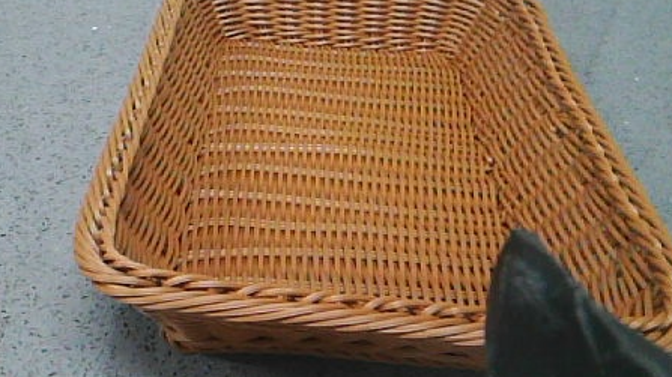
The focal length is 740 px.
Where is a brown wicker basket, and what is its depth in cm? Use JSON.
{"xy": [155, 287], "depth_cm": 26.2}
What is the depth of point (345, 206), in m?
0.394
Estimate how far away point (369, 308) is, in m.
0.265
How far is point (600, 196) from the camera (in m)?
0.345
